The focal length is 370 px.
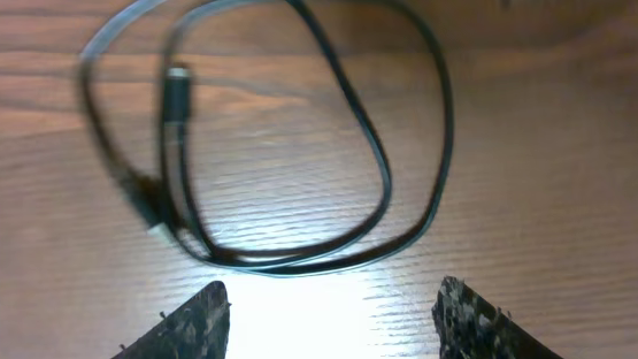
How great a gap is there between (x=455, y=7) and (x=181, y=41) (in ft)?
0.463

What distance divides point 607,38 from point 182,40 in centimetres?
21.6

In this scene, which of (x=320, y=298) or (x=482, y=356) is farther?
(x=320, y=298)

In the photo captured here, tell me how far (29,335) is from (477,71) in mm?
296

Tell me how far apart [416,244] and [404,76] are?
0.090m

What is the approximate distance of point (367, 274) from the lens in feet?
0.679

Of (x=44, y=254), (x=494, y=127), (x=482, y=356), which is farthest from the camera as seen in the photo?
(x=44, y=254)

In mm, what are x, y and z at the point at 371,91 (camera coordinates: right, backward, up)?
(28, -194, 46)

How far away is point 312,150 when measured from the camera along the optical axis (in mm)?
199

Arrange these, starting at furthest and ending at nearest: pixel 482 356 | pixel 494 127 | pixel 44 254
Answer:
pixel 44 254
pixel 494 127
pixel 482 356

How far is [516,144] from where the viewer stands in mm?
193

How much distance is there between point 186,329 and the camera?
0.253 ft

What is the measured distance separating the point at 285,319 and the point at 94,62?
6.83 inches

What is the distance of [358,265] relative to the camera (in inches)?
8.13

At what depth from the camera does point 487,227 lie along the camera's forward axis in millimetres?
200

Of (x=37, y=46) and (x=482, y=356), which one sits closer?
(x=482, y=356)

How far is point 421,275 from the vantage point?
0.205m

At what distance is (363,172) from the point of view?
199mm

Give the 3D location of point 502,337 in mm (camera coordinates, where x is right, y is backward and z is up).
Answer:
(35, -70, -30)

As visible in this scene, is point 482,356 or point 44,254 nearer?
point 482,356

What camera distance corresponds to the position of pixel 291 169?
0.660ft

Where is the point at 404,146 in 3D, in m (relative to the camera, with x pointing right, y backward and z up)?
(0.045, -0.196, 0.017)

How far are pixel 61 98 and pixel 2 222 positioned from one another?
3.18 inches
